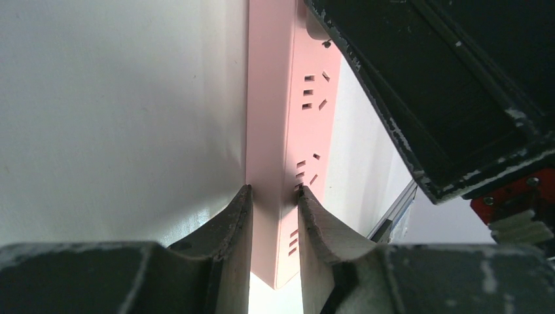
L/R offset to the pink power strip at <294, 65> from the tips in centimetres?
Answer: 0.8 cm to the right
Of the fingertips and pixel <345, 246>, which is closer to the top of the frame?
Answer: the fingertips
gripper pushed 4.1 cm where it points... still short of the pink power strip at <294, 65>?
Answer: no
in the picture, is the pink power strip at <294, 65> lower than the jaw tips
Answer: no
